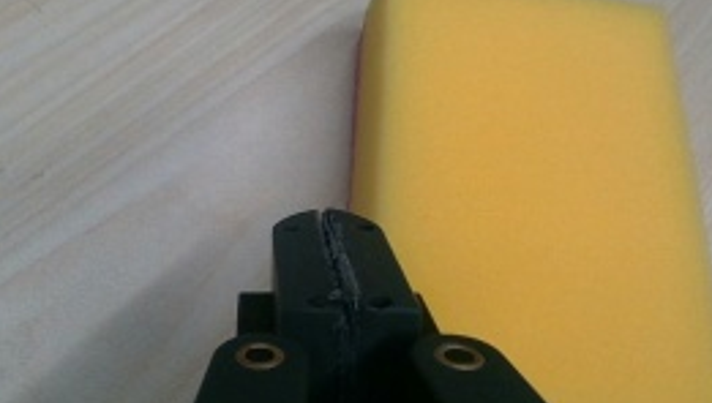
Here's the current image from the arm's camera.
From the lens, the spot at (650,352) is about 13 centimetres away.
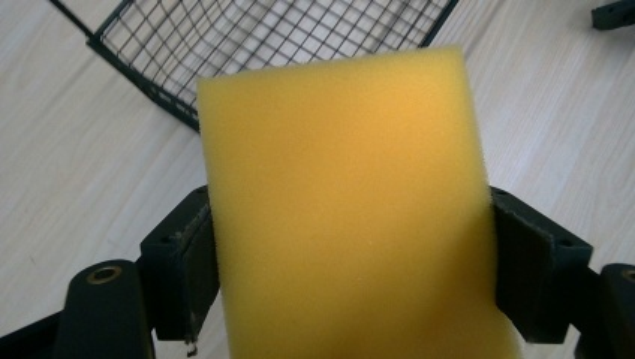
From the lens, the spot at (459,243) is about 8 centimetres away.
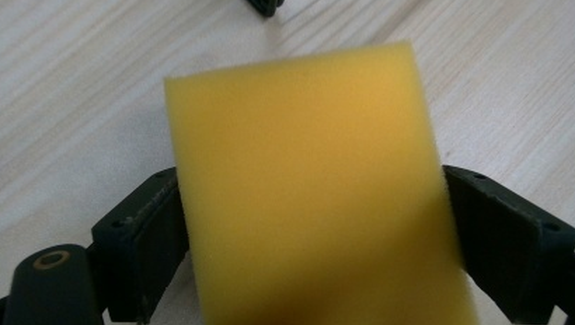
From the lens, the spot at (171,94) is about 7 centimetres away.
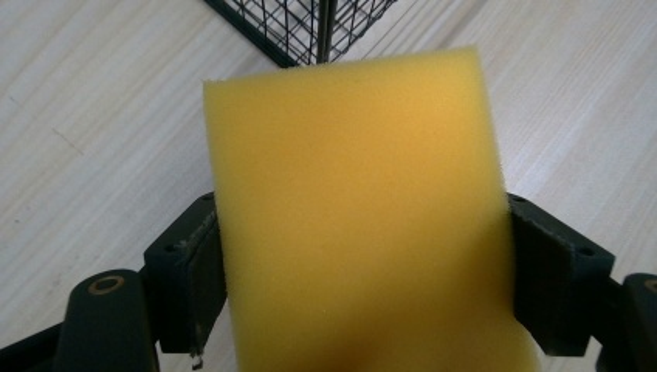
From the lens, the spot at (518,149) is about 17 centimetres away.
